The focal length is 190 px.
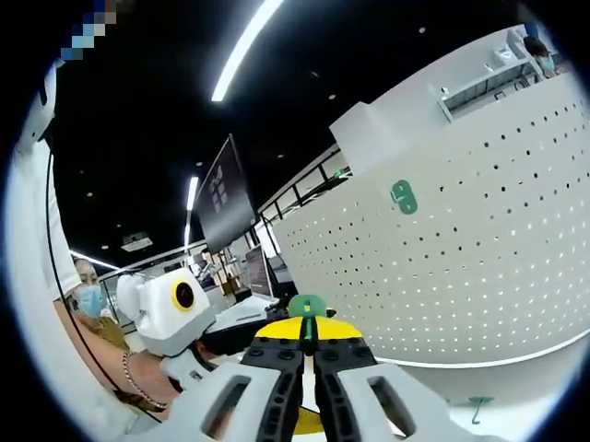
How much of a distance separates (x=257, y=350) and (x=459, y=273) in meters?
0.252

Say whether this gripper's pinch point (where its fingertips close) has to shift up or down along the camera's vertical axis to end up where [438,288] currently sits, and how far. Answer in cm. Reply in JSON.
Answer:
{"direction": "down", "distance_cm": 3.2}

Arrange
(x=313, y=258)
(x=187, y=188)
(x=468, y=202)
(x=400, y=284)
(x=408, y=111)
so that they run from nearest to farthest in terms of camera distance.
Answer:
(x=468, y=202)
(x=400, y=284)
(x=313, y=258)
(x=408, y=111)
(x=187, y=188)

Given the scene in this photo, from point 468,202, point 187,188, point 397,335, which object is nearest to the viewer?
point 468,202

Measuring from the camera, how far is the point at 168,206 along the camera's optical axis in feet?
10.845

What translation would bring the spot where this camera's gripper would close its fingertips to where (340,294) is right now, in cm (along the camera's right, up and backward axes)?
(5.8, -8.1, -24.3)

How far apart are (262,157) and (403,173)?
3.518m

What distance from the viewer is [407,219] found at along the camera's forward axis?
0.234 m

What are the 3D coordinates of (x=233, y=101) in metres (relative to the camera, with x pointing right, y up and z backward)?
(-0.869, 1.506, -1.884)

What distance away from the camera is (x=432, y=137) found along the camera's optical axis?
0.177 m

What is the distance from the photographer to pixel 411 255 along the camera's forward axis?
0.241 metres

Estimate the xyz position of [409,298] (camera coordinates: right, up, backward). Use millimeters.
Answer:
(160, -112, -256)

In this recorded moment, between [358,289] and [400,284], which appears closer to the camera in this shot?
[400,284]

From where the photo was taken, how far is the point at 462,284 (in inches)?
7.39

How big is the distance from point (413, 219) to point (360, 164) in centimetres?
269.8

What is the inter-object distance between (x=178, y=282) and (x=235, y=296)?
4.086m

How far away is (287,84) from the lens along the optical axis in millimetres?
1922

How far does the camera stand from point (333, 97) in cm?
223.7

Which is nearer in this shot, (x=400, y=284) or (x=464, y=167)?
(x=464, y=167)

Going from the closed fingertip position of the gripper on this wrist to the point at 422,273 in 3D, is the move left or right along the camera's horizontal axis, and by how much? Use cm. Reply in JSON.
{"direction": "right", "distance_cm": 15.2}

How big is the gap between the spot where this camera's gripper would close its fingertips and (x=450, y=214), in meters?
0.186

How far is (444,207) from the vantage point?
191mm

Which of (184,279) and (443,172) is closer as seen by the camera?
(184,279)

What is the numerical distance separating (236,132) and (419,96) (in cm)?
261.6

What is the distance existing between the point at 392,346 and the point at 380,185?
30.2 centimetres

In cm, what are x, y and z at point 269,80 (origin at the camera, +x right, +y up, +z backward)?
(-42.1, 169.9, -177.3)

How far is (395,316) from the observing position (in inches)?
11.10
